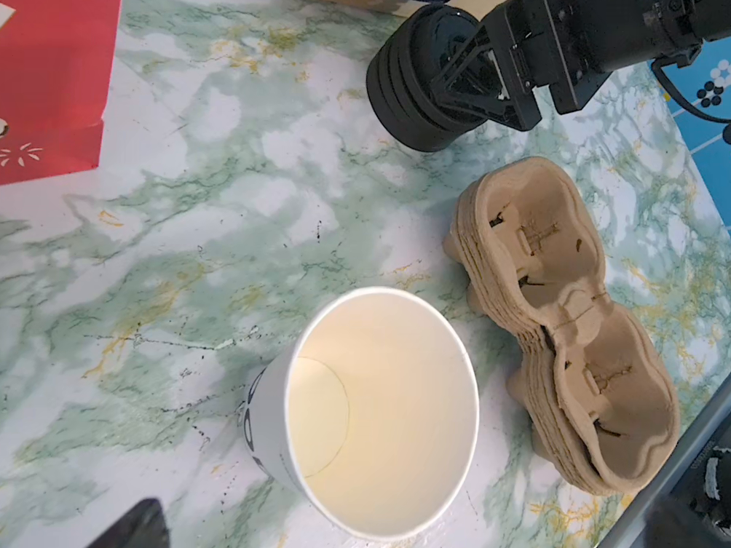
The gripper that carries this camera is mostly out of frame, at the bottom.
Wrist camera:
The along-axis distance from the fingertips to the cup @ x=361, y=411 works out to 15cm.
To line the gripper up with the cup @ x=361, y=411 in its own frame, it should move 2cm left and 12cm down.
